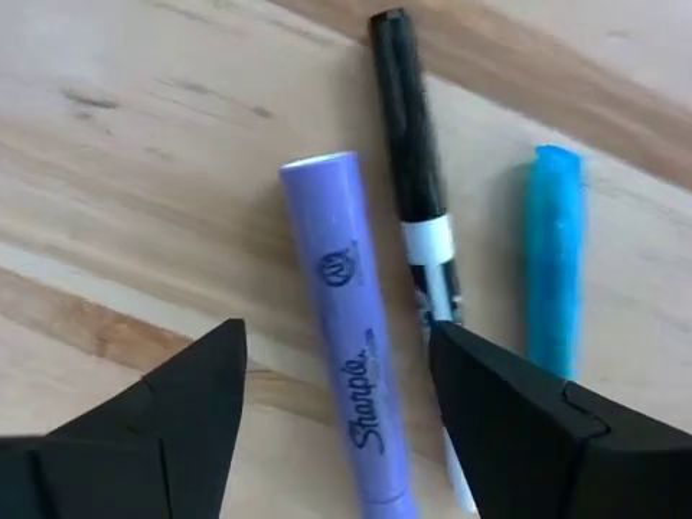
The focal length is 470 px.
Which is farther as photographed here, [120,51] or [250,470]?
[250,470]

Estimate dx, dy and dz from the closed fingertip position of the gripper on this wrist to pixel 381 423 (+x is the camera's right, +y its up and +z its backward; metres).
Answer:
(0.009, -0.024, -0.015)

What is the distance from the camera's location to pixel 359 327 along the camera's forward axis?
11.7 cm

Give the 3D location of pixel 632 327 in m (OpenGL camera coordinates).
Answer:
(0.086, -0.021, -0.149)

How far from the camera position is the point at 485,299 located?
14.1 centimetres

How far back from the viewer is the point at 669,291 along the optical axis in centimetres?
14.6

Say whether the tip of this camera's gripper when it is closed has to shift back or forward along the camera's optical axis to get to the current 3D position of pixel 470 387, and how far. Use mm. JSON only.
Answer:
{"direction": "back", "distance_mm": 22}

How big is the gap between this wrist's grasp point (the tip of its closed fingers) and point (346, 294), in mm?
12

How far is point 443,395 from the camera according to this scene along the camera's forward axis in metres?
0.10

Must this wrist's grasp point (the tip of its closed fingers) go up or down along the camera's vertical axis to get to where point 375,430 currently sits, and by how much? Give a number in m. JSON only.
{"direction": "down", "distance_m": 0.026}

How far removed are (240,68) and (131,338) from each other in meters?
0.08

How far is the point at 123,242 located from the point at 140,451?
0.297 feet

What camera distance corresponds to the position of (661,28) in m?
0.12

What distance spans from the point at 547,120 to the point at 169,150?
0.325ft

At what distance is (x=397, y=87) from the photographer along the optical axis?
0.365 feet

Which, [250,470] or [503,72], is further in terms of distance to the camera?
[250,470]

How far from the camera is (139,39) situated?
11.0 centimetres

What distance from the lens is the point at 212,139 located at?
4.70 inches

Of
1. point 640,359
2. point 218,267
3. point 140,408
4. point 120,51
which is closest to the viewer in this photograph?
point 140,408

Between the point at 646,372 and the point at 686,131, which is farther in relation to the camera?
the point at 646,372

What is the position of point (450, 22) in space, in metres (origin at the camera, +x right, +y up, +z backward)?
(0.025, 0.058, -0.117)

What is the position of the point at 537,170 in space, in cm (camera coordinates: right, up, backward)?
(4.6, 2.2, -11.9)

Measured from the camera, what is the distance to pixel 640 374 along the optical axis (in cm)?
15.5

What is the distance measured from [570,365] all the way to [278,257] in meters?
0.09

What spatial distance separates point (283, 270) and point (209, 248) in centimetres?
2.2

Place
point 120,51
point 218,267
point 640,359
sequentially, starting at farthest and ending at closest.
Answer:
1. point 640,359
2. point 218,267
3. point 120,51

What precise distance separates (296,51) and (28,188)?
0.08 meters
